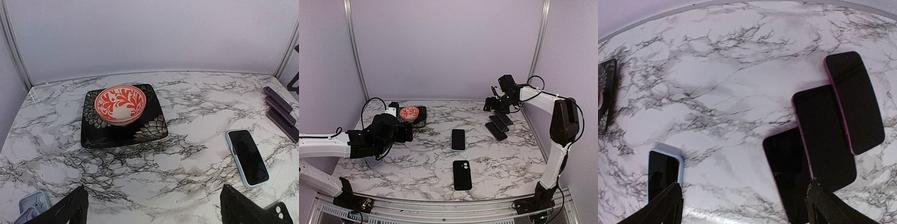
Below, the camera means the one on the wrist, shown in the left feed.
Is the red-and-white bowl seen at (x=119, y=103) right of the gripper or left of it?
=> left
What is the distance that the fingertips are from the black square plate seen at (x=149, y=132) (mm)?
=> 259 millimetres
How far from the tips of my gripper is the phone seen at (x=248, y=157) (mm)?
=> 311 millimetres
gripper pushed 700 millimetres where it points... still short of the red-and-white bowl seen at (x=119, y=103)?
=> no
